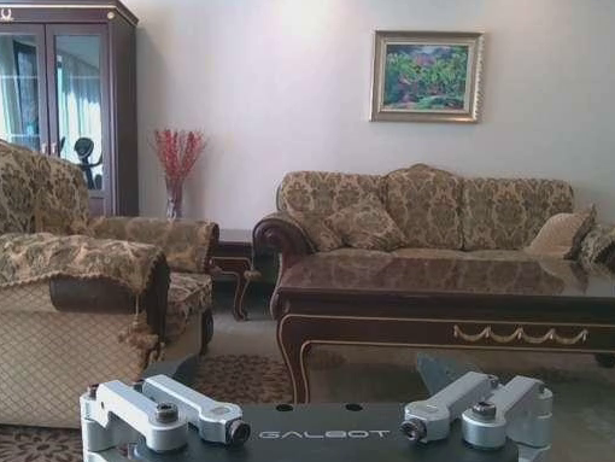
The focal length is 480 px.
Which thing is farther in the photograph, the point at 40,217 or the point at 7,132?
the point at 7,132

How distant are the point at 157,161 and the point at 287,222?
4.773ft

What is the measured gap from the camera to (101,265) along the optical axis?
129.4cm

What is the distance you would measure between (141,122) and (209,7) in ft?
3.274

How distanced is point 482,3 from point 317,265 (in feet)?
8.617

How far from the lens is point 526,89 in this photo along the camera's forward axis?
142.94 inches

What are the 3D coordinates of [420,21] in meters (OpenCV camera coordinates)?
(0.824, -1.540, 3.597)

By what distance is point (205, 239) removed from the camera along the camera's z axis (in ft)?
7.447

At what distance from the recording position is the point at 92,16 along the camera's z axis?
317.0cm

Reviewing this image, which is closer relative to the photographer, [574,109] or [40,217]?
[40,217]

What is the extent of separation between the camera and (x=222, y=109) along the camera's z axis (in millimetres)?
3661

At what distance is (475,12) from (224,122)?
201.2 cm

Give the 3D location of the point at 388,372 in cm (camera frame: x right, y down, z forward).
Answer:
(38.0, 66.4, 222.2)

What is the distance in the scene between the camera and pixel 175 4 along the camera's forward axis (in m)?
3.593

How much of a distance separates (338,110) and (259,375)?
2241 millimetres

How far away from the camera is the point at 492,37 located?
11.819 ft

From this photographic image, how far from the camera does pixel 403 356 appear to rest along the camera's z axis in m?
2.458

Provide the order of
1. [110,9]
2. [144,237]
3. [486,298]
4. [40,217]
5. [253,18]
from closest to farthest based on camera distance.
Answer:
1. [486,298]
2. [40,217]
3. [144,237]
4. [110,9]
5. [253,18]

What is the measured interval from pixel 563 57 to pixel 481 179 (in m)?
1.110

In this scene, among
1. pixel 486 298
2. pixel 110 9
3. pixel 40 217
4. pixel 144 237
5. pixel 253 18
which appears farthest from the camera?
pixel 253 18

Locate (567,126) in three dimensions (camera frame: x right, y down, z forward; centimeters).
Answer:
(192.6, -77.6, 364.8)

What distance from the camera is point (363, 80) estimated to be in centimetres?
363.6
